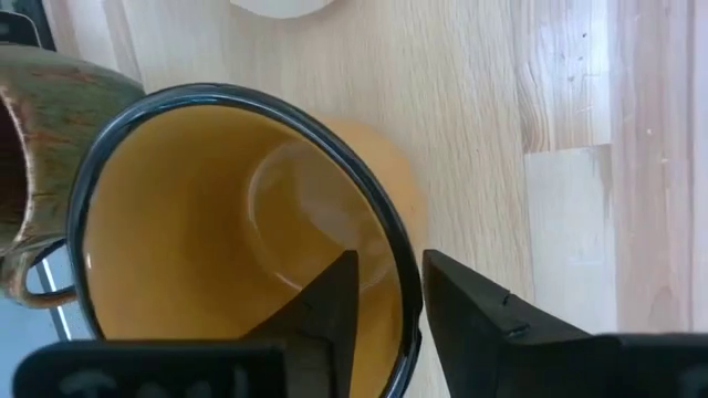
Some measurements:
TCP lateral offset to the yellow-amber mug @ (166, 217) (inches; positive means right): -3
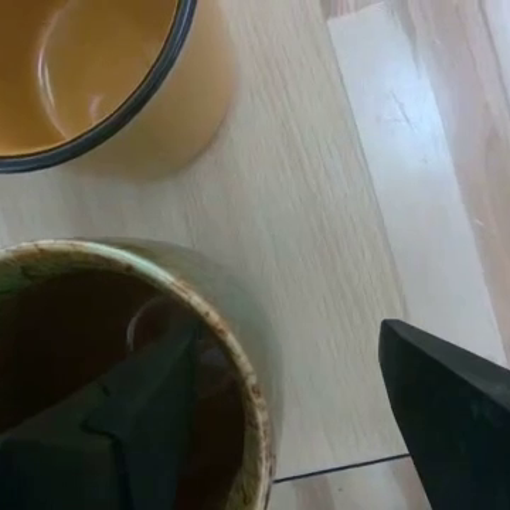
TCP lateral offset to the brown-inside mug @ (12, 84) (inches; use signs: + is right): -4
